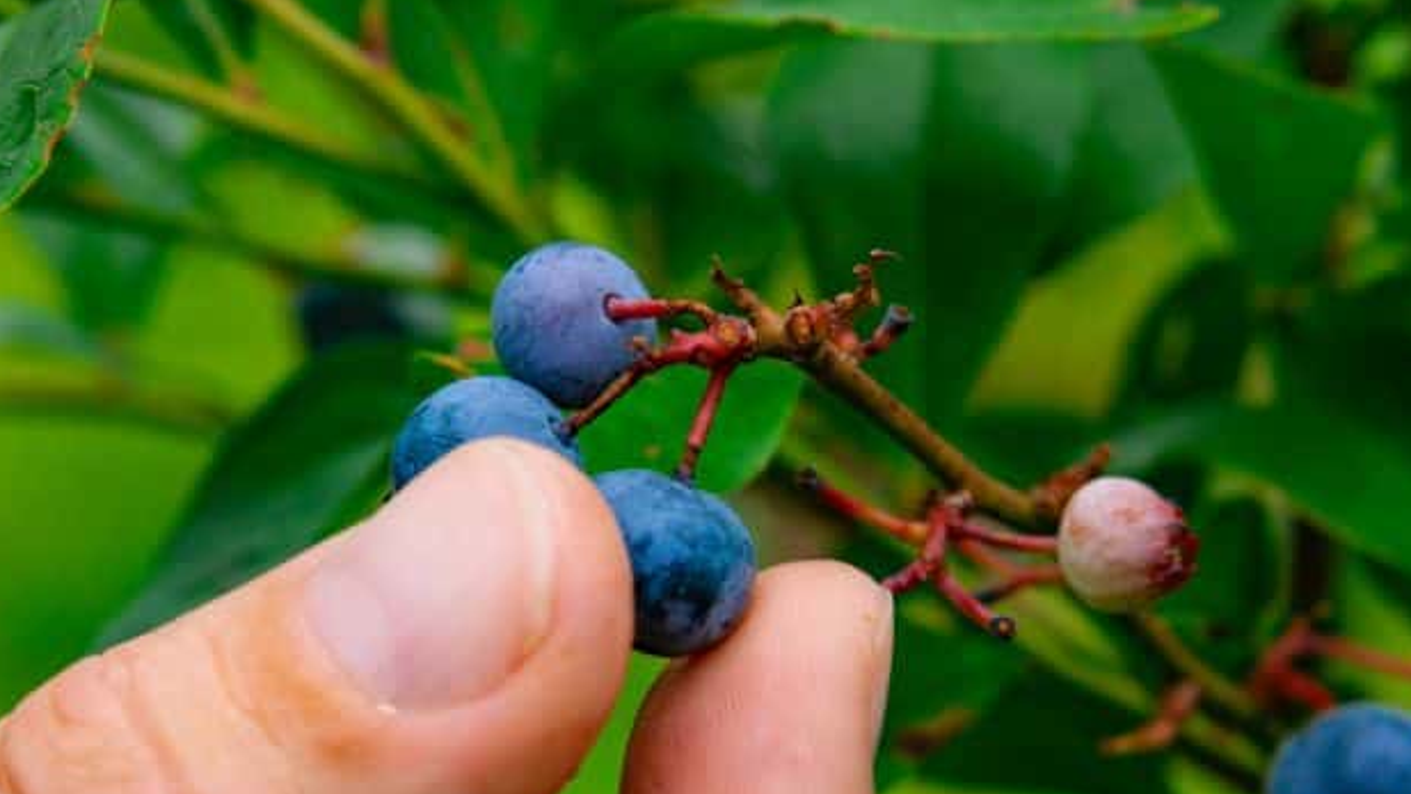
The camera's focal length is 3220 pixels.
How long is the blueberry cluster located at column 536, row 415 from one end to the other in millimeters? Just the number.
26
